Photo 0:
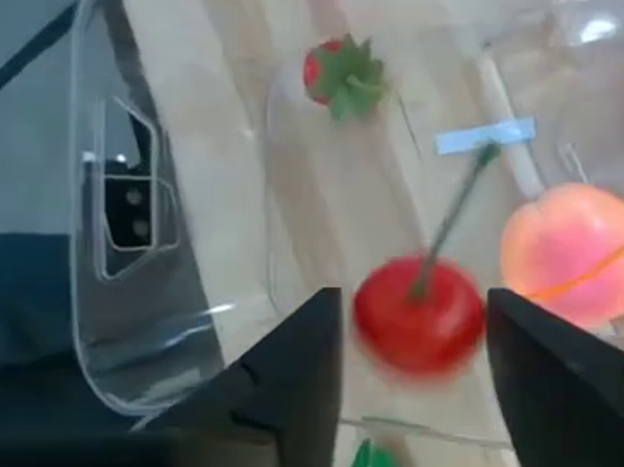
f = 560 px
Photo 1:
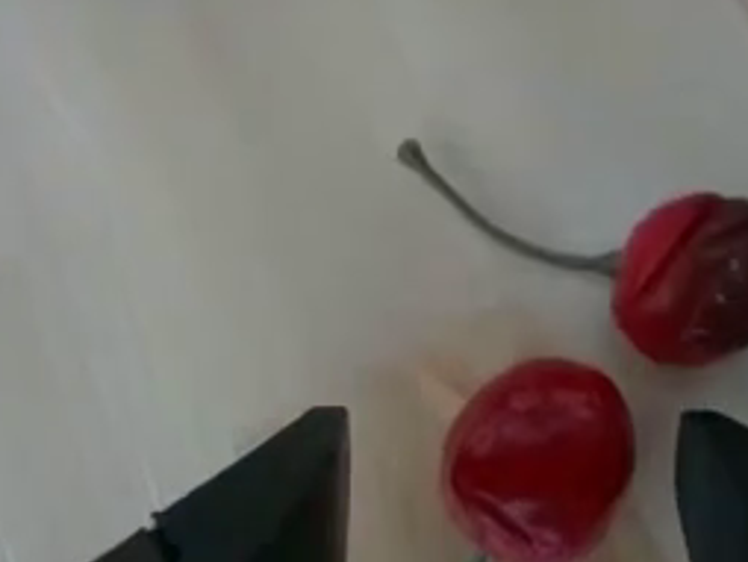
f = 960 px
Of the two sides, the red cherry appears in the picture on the right.
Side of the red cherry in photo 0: right.
